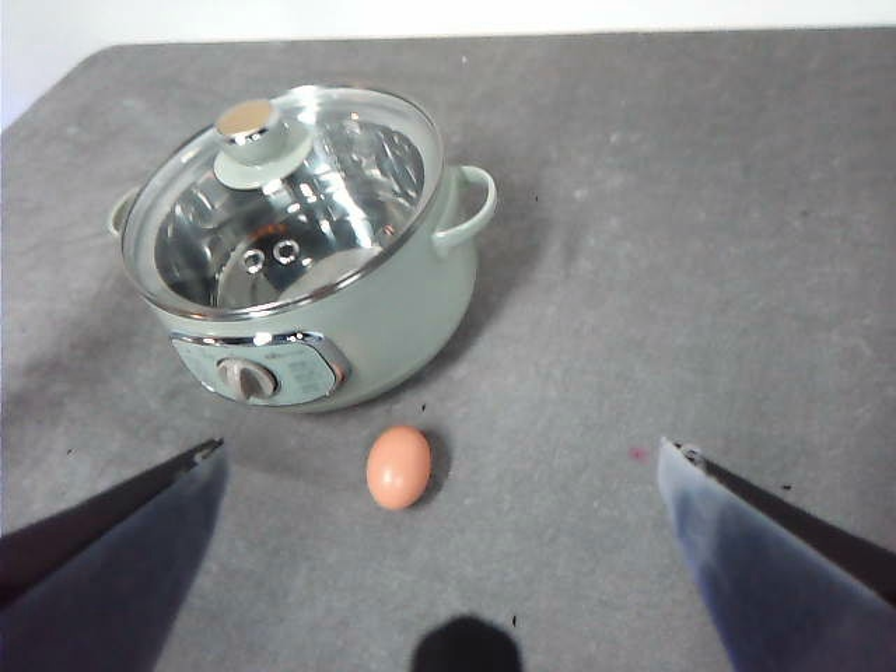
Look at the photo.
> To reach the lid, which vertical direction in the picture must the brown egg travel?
Up.
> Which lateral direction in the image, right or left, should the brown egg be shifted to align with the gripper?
Right.
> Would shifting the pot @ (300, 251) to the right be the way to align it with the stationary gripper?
Yes.
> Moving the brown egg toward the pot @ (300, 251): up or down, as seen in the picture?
Up.
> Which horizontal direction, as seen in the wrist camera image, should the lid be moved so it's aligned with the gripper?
Right.
